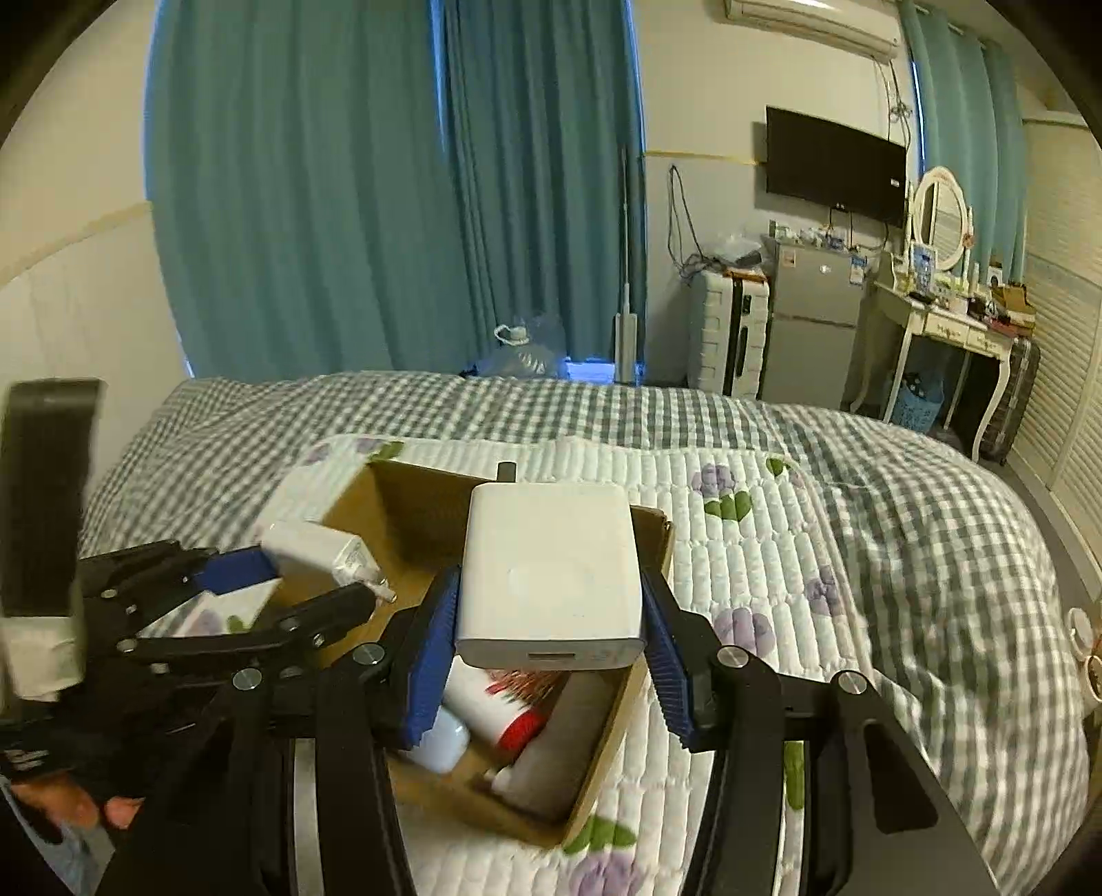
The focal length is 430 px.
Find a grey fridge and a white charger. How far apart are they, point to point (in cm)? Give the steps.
Grey fridge: at (817, 297), depth ≈ 135.5 cm
White charger: at (549, 586), depth ≈ 10.9 cm
Gap across the image ≈ 126.9 cm
Depth gap = 135.5 - 10.9 = 124.6 cm
Straight-line distance = sqrt(gap across the image^2 + depth gap^2) = sqrt(126.9^2 + 124.6^2) = 177.8 cm
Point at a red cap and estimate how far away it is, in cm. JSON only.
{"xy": [529, 723], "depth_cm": 22.5}
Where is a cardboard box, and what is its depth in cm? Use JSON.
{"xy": [407, 511], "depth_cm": 32.8}
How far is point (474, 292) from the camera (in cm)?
211.0
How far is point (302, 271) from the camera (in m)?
1.048
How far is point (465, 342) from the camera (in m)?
2.152
